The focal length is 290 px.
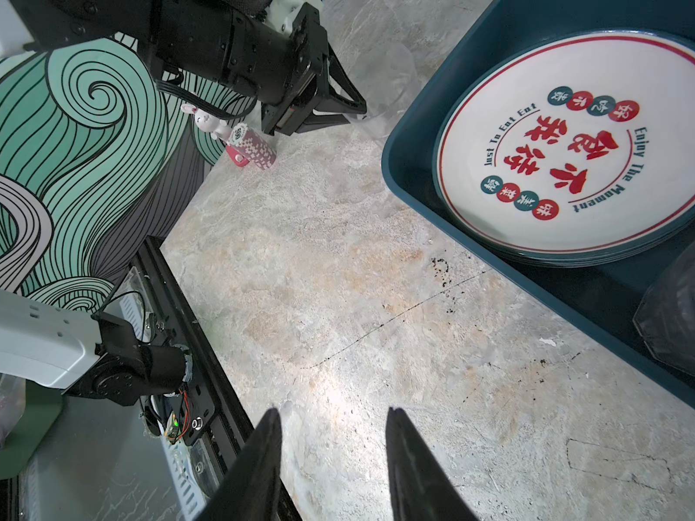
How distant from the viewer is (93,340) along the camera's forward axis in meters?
0.309

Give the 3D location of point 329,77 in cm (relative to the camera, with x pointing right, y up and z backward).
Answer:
(-2.0, 18.6, -31.4)

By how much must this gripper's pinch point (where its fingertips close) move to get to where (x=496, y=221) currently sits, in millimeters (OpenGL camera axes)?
(136, 82, -171)

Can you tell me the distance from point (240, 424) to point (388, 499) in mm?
203

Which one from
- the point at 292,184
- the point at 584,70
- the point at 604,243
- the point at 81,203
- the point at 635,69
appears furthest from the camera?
the point at 81,203

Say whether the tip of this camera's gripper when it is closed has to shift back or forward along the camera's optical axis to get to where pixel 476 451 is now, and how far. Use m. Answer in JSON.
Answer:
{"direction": "forward", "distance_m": 0.164}

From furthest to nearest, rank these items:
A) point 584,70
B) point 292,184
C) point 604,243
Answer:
1. point 292,184
2. point 584,70
3. point 604,243

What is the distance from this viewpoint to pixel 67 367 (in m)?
0.290

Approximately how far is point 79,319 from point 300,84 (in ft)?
1.100

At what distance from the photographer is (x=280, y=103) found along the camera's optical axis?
0.908 feet

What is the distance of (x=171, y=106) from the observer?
20.35 inches

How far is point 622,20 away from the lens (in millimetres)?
268

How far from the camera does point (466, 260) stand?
0.996ft

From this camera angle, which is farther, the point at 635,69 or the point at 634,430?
the point at 635,69

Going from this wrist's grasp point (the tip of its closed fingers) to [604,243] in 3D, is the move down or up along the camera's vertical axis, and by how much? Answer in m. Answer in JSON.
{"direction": "up", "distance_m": 0.061}

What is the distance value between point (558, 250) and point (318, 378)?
26.1 cm

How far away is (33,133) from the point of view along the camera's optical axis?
16.51 inches

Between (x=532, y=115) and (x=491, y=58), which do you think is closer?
(x=532, y=115)

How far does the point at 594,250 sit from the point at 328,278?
25.4cm

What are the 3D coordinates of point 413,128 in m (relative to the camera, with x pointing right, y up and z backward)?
(0.067, 0.127, -0.302)

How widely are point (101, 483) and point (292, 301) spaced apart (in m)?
0.446

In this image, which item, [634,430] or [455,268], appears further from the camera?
[455,268]

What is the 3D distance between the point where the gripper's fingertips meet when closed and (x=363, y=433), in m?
0.239

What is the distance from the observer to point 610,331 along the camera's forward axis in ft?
0.777

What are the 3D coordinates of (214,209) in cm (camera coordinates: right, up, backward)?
(-24.6, 8.9, -52.6)

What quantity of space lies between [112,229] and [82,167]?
0.123 m

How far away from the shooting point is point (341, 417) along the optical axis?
31.8 centimetres
